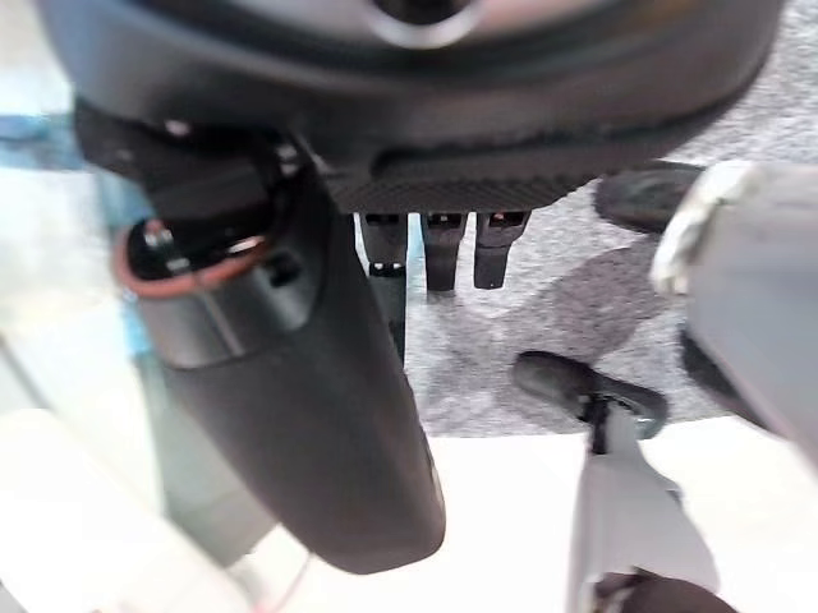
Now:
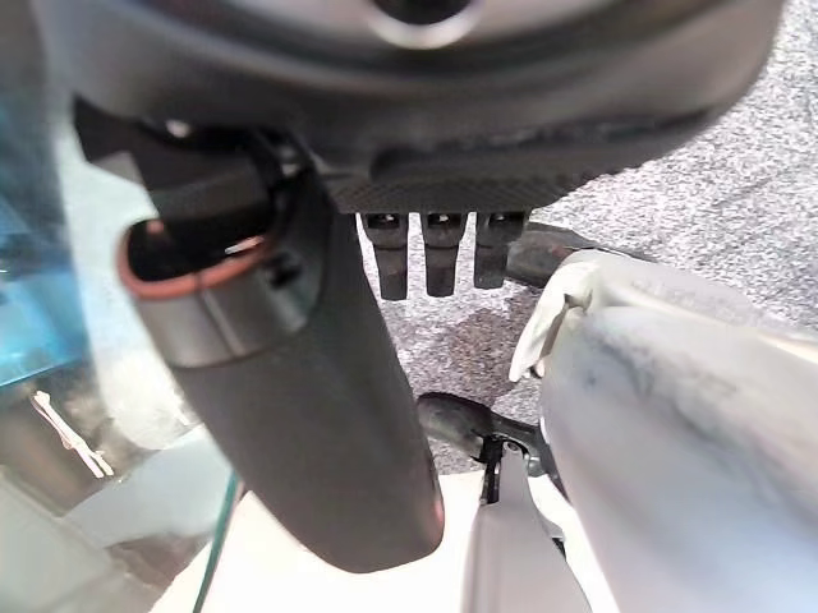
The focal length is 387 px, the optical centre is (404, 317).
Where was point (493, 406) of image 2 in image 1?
[597, 366]
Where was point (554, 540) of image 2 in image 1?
[669, 493]
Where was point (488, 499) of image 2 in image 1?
[597, 452]
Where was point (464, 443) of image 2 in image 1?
[566, 402]
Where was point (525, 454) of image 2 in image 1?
[635, 414]
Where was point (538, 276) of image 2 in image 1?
[662, 222]
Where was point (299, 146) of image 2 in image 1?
on the gripper
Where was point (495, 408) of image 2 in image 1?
[599, 368]
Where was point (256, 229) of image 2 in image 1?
on the gripper
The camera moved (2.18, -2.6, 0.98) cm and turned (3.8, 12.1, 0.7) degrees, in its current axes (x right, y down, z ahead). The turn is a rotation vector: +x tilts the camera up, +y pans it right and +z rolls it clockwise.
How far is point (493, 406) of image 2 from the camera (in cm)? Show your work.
Same point in image 1: (597, 366)
Lens distortion: small
Corrected for the turn = (597, 366) rotated by (-3.8, -12.1, -0.7) degrees = (505, 386)
Disparity in y = 386 − 406 = -20 px
Pixels from centre = 386 − 317 = 69 px
Depth = (focal length × move down − pixels from centre × move ahead) ÷ disparity = (387 × (-2.6) − 69 × 0.98) ÷ (-20) = (-1006.2 − 67.62) ÷ (-20) = -1073.82 ÷ (-20) = 53.7 cm
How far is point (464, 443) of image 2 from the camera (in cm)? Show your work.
Same point in image 1: (566, 402)
Lens distortion: small
Corrected for the turn = (566, 402) rotated by (-3.8, -12.1, -0.7) degrees = (479, 422)
Disparity in y = 422 − 443 = -21 px
Pixels from centre = 422 − 317 = 105 px
Depth = (focal length × move down − pixels from centre × move ahead) ÷ disparity = (387 × (-2.6) − 105 × 0.98) ÷ (-21) = (-1006.2 − 102.9) ÷ (-21) = -1109.1 ÷ (-21) = 52.8 cm
